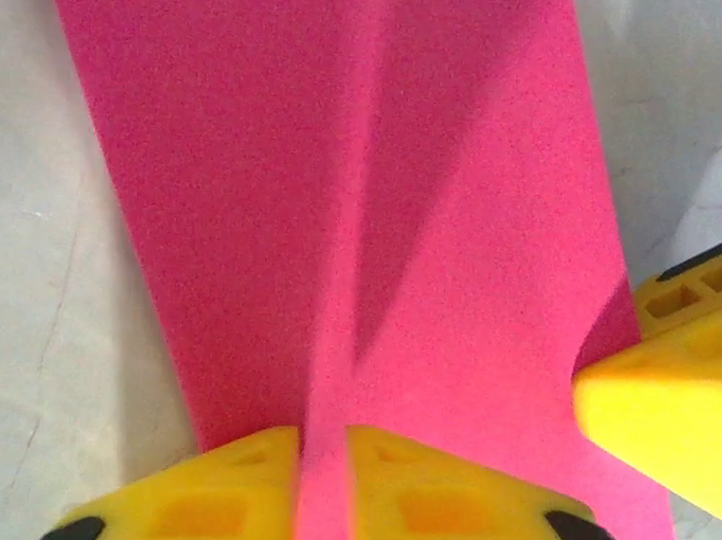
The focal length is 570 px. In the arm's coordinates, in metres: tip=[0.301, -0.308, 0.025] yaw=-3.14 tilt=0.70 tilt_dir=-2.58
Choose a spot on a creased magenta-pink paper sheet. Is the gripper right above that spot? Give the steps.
Creased magenta-pink paper sheet: pixel (335, 85)
Spot straight below the gripper: (319, 455)
Offset right in the picture ≈ 0.002 m
Offset up in the picture ≈ 0.059 m
Picture right, in the arm's axes = (cos(yaw), sin(yaw)) = (cos(-3.14), sin(-3.14)) = (-1.000, -0.002)
Picture up, in the arm's axes = (-sin(yaw), cos(yaw)) = (0.002, -1.000)
Move = offset right × picture right + offset up × picture up = 0.002 × (-1.000, -0.002) + 0.059 × (0.002, -1.000) = (-0.002, -0.059) m
Goal = tip + move = (0.301, -0.308) + (-0.002, -0.059) = (0.299, -0.367) m
Length of the move = √((-0.002)² + (-0.059)²) = 0.059 m
Lined up (within 0.02 m)? 0.059 ≥ 0.02, so no
